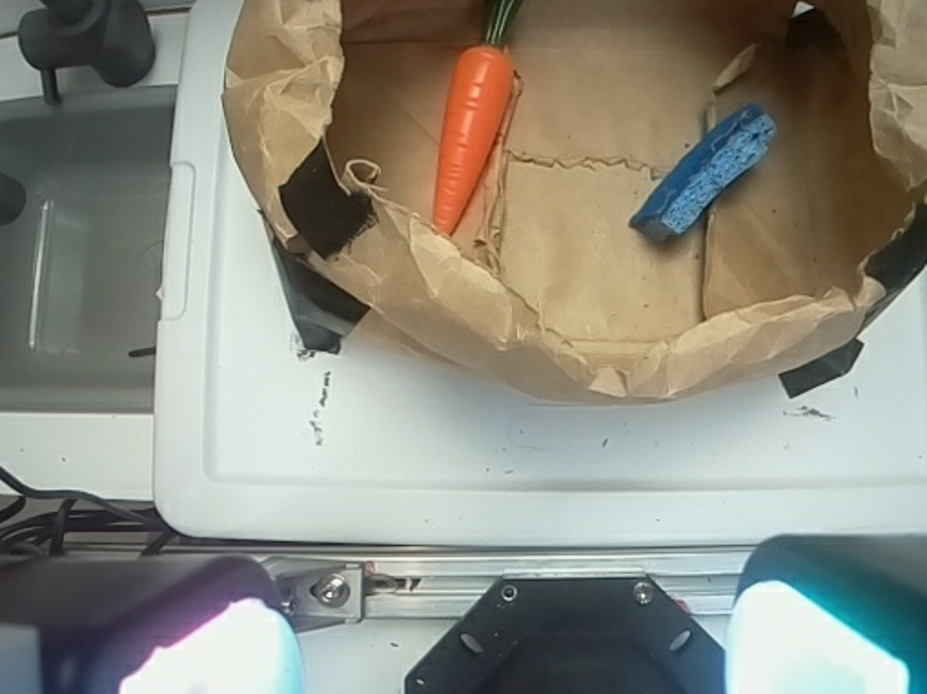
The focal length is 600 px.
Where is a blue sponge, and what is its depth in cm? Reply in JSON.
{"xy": [707, 173], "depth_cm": 26.8}
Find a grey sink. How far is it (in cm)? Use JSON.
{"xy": [46, 283], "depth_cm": 32.0}
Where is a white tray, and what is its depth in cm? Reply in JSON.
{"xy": [574, 467], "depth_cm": 28.7}
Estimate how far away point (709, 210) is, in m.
0.286
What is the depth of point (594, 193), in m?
0.299
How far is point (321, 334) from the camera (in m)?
0.281
